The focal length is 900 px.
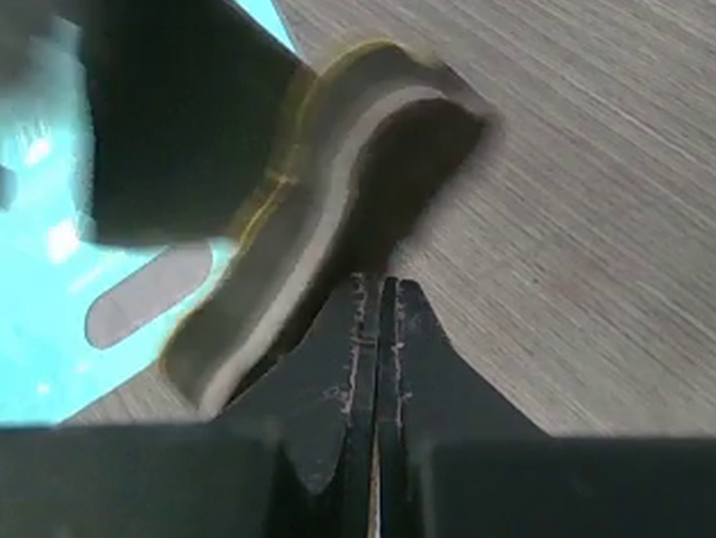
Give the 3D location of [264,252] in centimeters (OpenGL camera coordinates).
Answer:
(-1.5, 0.3, -14.7)

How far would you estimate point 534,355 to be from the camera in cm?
36.4

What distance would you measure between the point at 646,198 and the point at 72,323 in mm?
302

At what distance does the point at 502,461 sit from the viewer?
0.034 m

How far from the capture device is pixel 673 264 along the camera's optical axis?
1.137 ft

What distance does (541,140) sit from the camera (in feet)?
1.265

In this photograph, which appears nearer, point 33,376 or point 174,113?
point 174,113

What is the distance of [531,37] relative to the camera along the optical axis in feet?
1.313

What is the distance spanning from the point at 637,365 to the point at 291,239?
0.236 meters

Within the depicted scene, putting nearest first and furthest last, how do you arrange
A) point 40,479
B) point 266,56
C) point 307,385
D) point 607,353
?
1. point 40,479
2. point 307,385
3. point 266,56
4. point 607,353

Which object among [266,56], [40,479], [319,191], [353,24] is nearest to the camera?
[40,479]

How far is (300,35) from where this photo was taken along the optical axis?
46.4 cm

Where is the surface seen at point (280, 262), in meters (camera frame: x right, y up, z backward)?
(-0.012, 0.001, -0.145)

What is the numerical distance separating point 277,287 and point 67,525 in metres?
0.111

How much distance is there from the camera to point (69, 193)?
506 mm

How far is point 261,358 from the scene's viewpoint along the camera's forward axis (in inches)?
5.69

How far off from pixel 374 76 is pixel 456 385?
68 mm

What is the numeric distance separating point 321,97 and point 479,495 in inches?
4.98

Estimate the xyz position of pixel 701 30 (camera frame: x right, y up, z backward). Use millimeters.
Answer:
(145, 100, -364)

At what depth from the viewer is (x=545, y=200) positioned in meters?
0.378

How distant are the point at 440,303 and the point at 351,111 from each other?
250 mm

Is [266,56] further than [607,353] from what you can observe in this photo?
No

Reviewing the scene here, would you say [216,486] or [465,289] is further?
[465,289]
